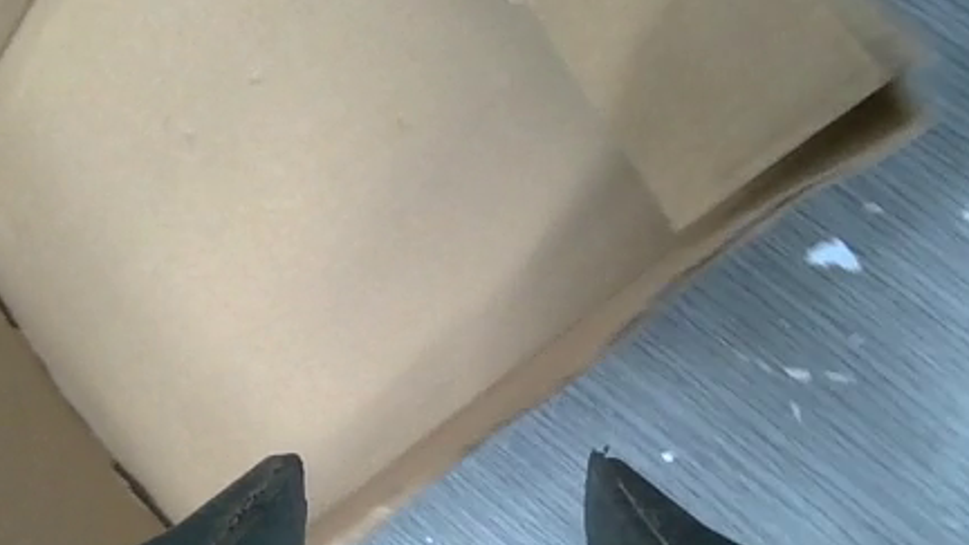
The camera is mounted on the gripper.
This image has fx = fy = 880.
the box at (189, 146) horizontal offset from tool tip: Left: 74 mm.
